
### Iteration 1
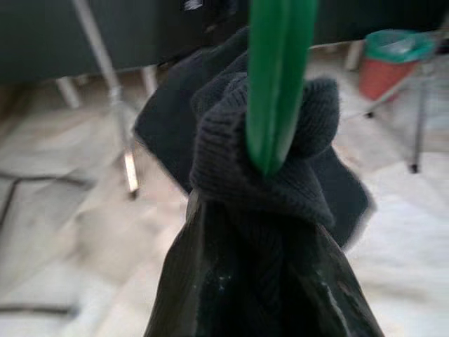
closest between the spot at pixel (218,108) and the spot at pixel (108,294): The spot at pixel (218,108)
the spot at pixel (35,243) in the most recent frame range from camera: 0.908 meters

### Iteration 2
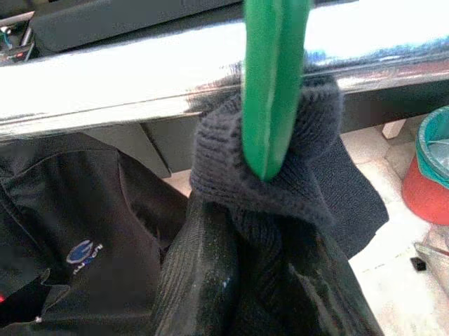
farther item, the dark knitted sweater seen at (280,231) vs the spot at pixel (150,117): The spot at pixel (150,117)
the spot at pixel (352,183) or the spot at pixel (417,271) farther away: The spot at pixel (417,271)
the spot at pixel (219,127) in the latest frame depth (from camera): 0.064 meters
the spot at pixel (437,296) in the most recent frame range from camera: 0.743 meters
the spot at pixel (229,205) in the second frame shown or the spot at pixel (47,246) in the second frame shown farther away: The spot at pixel (47,246) in the second frame shown
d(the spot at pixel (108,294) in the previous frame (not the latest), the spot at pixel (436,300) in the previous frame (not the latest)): 0.928 meters
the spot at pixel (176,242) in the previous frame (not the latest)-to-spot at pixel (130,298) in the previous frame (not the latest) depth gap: 0.734 meters
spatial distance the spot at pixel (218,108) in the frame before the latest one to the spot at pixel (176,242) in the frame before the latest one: 0.034 meters
